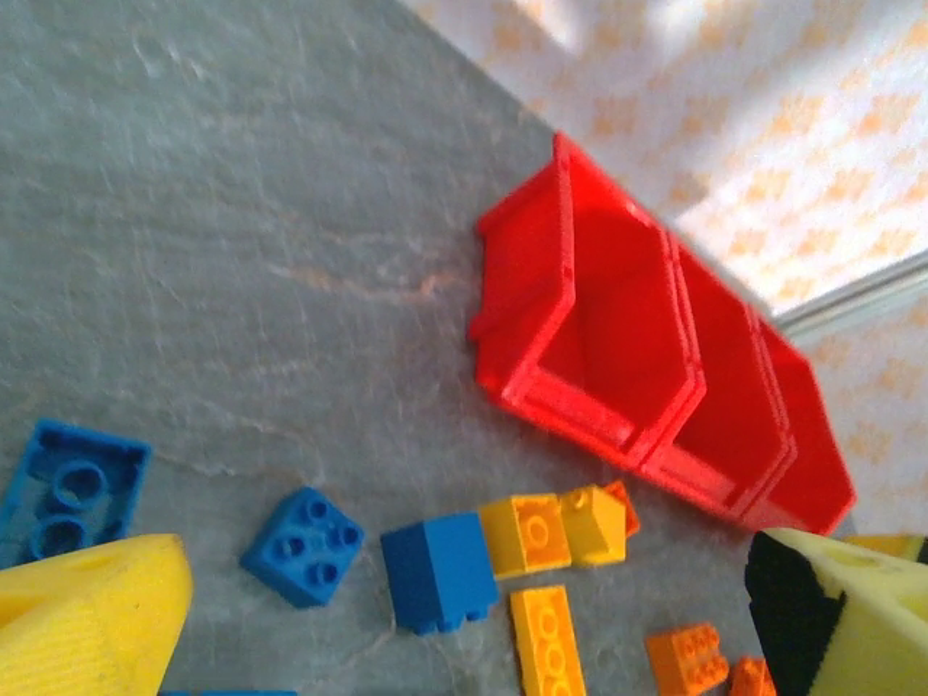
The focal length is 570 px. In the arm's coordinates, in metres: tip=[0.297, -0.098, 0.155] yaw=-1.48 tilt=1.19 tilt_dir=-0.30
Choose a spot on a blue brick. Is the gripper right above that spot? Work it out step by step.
Blue brick: pixel (73, 493)
Going straight down, the gripper lands at: (166, 641)
Error right in the picture ≈ -0.042 m
Error up in the picture ≈ 0.035 m
Picture right, in the arm's axes = (cos(yaw), sin(yaw)) = (cos(-1.48), sin(-1.48)) = (0.091, -0.996)
Picture up, in the arm's axes = (-sin(yaw), cos(yaw)) = (0.996, 0.091)
Move = error right × picture right + error up × picture up = -0.042 × (0.091, -0.996) + 0.035 × (0.996, 0.091) = (0.031, 0.045) m
Target = tip + move = (0.297, -0.098) + (0.031, 0.045) = (0.328, -0.053) m
Length of the move = √(0.031² + 0.045²) = 0.055 m
Lined up (within 0.02 m)? 0.055 ≥ 0.02, so no
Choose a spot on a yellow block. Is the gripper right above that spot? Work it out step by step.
Yellow block: pixel (595, 515)
Going straight down, the gripper lands at: (166, 641)
Error right in the picture ≈ 0.191 m
Error up in the picture ≈ 0.072 m
Picture right, in the arm's axes = (cos(yaw), sin(yaw)) = (cos(-1.48), sin(-1.48)) = (0.091, -0.996)
Picture up, in the arm's axes = (-sin(yaw), cos(yaw)) = (0.996, 0.091)
Move = error right × picture right + error up × picture up = 0.191 × (0.091, -0.996) + 0.072 × (0.996, 0.091) = (0.089, -0.184) m
Target = tip + move = (0.297, -0.098) + (0.089, -0.184) = (0.386, -0.282) m
Length of the move = √(0.089² + (-0.184)²) = 0.204 m
Lined up (within 0.02 m)? 0.204 ≥ 0.02, so no
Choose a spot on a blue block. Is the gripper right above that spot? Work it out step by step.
Blue block: pixel (440, 572)
Going straight down, the gripper lands at: (166, 641)
Error right in the picture ≈ 0.087 m
Error up in the picture ≈ 0.029 m
Picture right, in the arm's axes = (cos(yaw), sin(yaw)) = (cos(-1.48), sin(-1.48)) = (0.091, -0.996)
Picture up, in the arm's axes = (-sin(yaw), cos(yaw)) = (0.996, 0.091)
Move = error right × picture right + error up × picture up = 0.087 × (0.091, -0.996) + 0.029 × (0.996, 0.091) = (0.037, -0.084) m
Target = tip + move = (0.297, -0.098) + (0.037, -0.084) = (0.334, -0.182) m
Length of the move = √(0.037² + (-0.084)²) = 0.092 m
Lined up (within 0.02 m)? 0.092 ≥ 0.02, so no
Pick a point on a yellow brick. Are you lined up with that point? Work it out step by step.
Yellow brick: pixel (524, 528)
Going straight down, the gripper lands at: (166, 641)
Error right in the picture ≈ 0.128 m
Error up in the picture ≈ 0.052 m
Picture right, in the arm's axes = (cos(yaw), sin(yaw)) = (cos(-1.48), sin(-1.48)) = (0.091, -0.996)
Picture up, in the arm's axes = (-sin(yaw), cos(yaw)) = (0.996, 0.091)
Move = error right × picture right + error up × picture up = 0.128 × (0.091, -0.996) + 0.052 × (0.996, 0.091) = (0.063, -0.123) m
Target = tip + move = (0.297, -0.098) + (0.063, -0.123) = (0.360, -0.221) m
Length of the move = √(0.063² + (-0.123)²) = 0.138 m
Lined up (within 0.02 m)? 0.138 ≥ 0.02, so no
